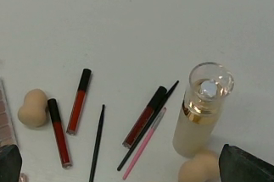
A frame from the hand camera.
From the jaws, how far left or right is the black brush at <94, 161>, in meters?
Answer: Left 0.032 m
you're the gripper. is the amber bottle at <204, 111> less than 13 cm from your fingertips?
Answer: No
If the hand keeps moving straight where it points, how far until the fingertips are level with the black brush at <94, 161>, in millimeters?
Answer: 153 mm
